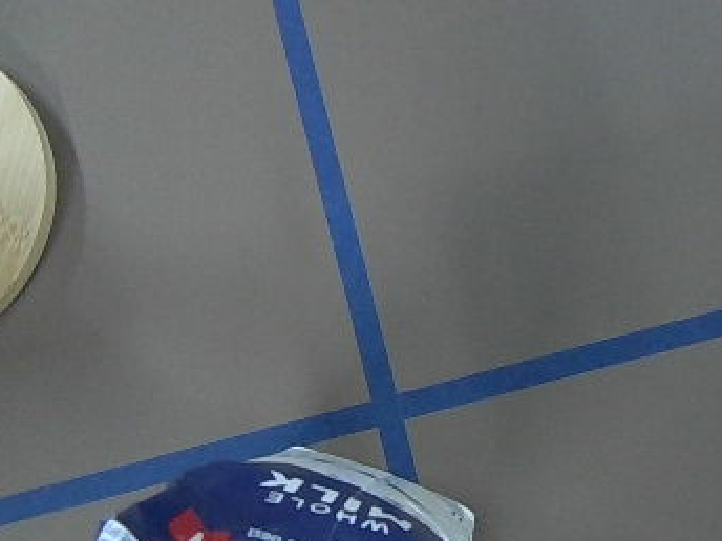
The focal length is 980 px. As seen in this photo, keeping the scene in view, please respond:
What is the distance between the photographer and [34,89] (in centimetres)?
39.7

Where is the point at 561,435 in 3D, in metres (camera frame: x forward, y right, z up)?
(0.354, 0.074, -0.061)

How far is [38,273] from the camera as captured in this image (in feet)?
1.26

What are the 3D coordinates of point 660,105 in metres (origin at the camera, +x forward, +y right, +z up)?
(0.369, 0.115, 0.064)

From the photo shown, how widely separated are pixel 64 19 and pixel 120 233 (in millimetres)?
89

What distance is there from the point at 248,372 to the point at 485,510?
10.2 centimetres

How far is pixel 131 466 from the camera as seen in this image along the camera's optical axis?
1.210ft

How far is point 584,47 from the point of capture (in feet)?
1.23

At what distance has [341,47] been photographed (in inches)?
15.20

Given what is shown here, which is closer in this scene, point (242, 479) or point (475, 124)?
point (242, 479)

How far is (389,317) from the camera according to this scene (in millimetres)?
367

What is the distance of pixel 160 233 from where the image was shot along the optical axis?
38.2cm

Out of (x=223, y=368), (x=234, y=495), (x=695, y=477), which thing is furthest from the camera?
(x=223, y=368)

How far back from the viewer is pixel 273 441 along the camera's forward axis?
0.36 meters

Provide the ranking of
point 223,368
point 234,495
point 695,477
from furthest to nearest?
point 223,368
point 695,477
point 234,495

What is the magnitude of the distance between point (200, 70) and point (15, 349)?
0.13 meters

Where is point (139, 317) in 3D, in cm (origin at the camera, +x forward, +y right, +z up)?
(37.8, -8.2, -1.8)

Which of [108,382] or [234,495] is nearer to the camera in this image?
[234,495]

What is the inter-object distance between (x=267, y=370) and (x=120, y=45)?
140mm

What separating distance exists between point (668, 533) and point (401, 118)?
185 mm

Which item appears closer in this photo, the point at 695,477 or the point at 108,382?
the point at 695,477

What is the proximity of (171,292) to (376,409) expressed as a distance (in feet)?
0.29

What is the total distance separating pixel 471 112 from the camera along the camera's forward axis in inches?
14.82
